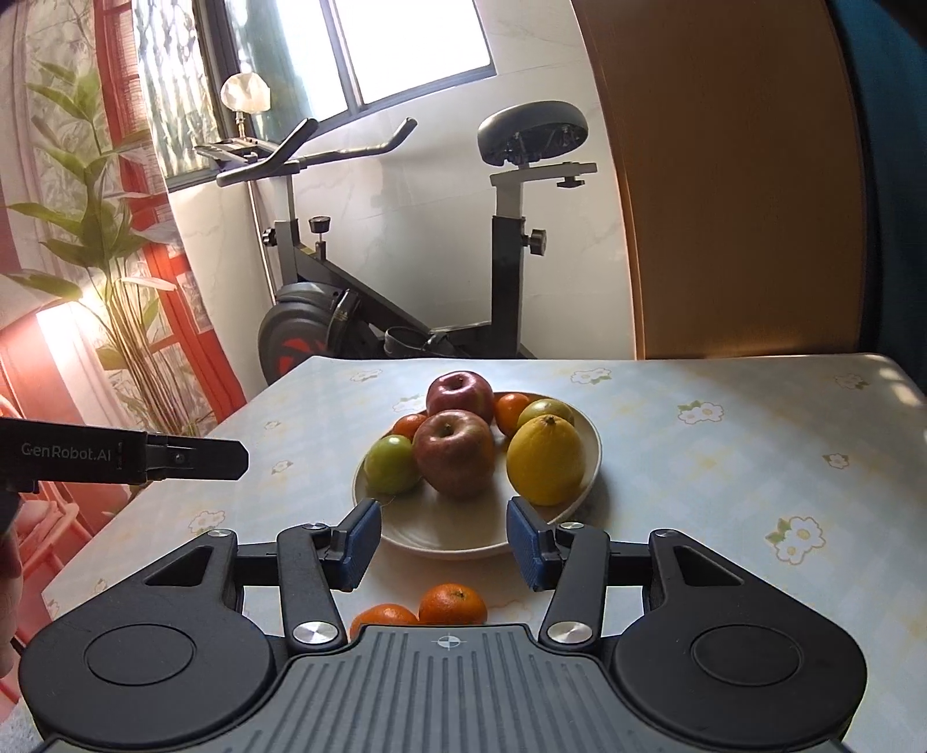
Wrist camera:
Who is nearer to the camera, the plant or the cream plate?

the cream plate

What's the depth of the exercise bike in this frame? I need it in cm. Roughly is fine. Spell it out.

one hundred centimetres

How wide should I open the fingers to get around the yellow lemon? I need it in cm. Roughly is fine. Spell it out.

five centimetres

